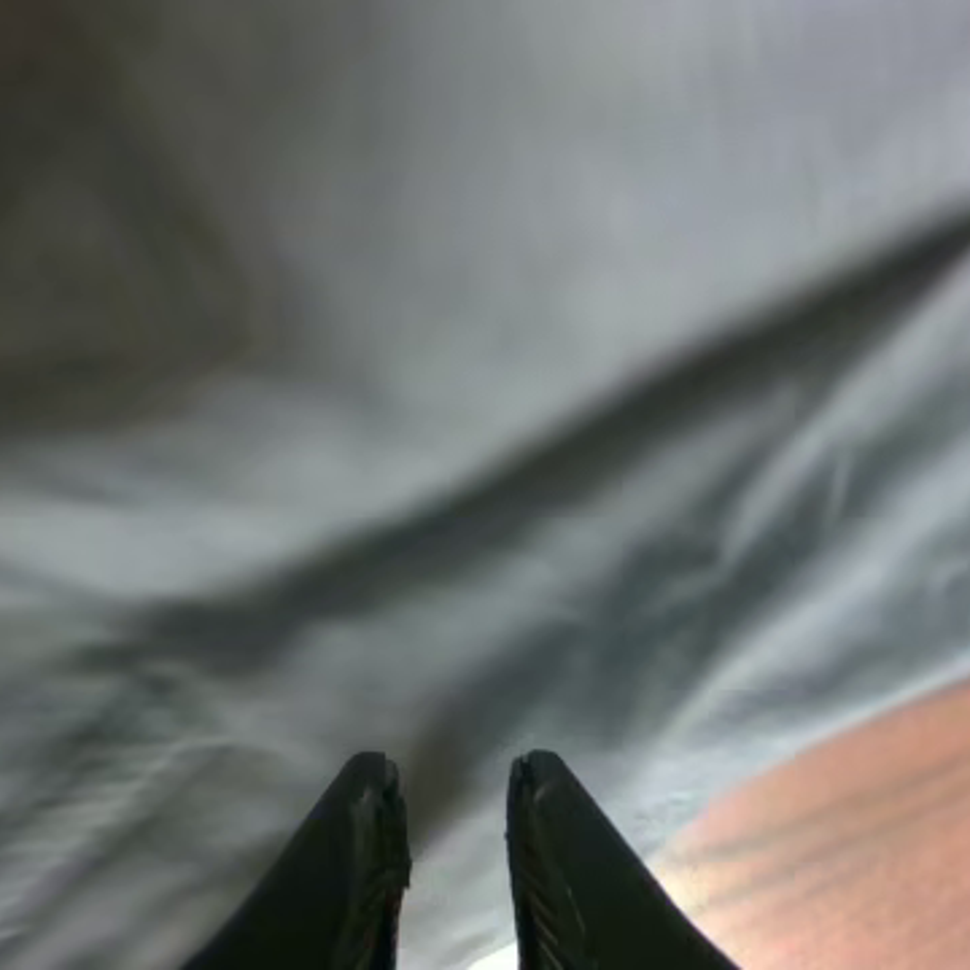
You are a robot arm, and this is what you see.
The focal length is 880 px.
The separation between the fingertips and the grey cloth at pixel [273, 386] measures 92 mm.
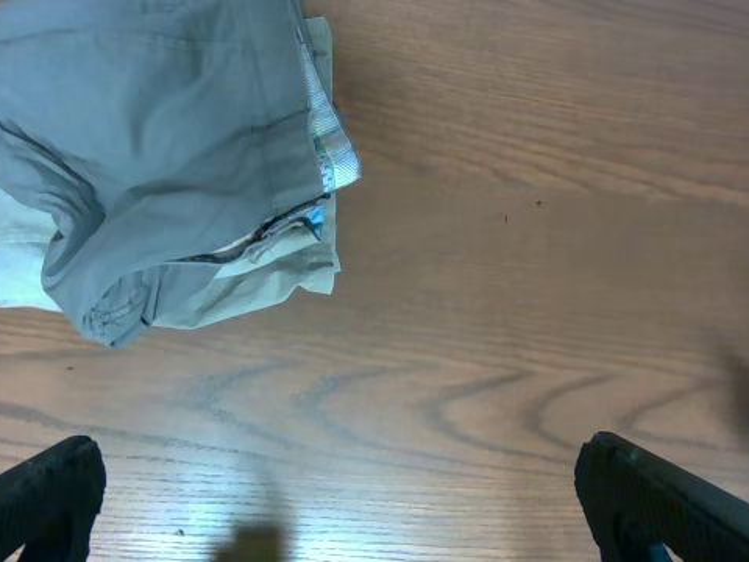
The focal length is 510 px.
The separation between the fingertips and the grey cloth at pixel [125, 102] measures 374 mm.
